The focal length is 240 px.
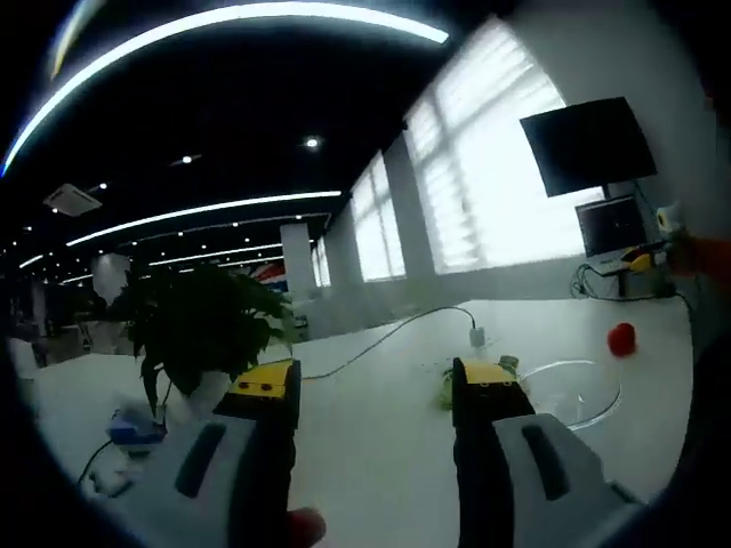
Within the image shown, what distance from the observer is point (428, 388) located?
0.429 metres

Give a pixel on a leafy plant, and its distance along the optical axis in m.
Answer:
(200,325), 0.274 m

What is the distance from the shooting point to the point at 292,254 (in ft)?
17.107

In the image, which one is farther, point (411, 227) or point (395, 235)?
point (395, 235)

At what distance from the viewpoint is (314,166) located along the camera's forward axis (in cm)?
343.8

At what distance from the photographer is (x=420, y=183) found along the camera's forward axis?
2.424 m

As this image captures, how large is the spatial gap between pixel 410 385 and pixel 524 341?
0.332 m

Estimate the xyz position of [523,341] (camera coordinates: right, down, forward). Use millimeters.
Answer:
(400, 212, 524)

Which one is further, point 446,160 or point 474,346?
point 446,160

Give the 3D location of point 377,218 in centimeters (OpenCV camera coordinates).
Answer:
(6.8, -65.4, 360.6)

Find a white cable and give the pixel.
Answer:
[385,337]

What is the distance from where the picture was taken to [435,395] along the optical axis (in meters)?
0.393

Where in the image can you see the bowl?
(571, 388)

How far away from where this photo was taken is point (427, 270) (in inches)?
98.86

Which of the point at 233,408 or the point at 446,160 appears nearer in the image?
the point at 233,408

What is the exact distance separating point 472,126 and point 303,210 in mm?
4146

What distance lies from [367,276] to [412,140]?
2.515 m

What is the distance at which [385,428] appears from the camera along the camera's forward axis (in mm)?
314

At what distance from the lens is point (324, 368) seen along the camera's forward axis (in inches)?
25.37

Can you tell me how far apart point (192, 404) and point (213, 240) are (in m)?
5.860

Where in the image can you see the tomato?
(620,338)
